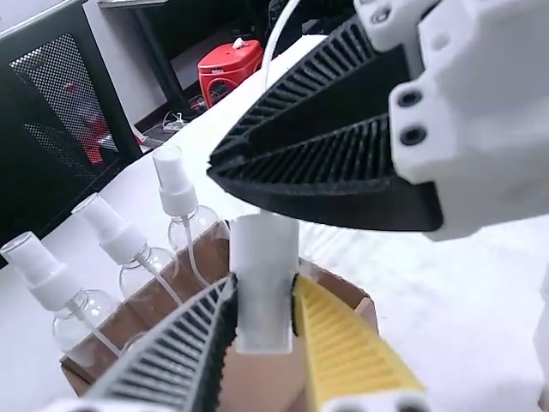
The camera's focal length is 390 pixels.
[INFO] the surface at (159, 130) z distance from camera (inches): 86.5
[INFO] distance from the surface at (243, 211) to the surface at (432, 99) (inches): 13.3
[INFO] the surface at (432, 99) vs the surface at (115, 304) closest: surface at (432, 99)
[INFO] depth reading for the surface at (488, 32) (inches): 3.1
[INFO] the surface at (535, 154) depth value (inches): 3.2
